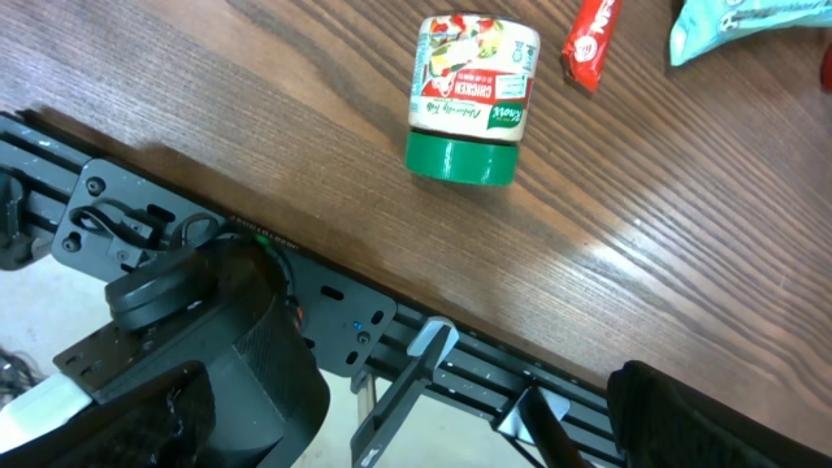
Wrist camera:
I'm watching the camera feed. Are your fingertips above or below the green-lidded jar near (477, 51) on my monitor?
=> below
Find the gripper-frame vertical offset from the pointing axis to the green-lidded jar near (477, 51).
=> up by 62 millimeters
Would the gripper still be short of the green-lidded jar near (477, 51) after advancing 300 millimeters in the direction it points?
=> no
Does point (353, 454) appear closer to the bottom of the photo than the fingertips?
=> yes
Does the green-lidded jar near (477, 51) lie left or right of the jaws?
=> right
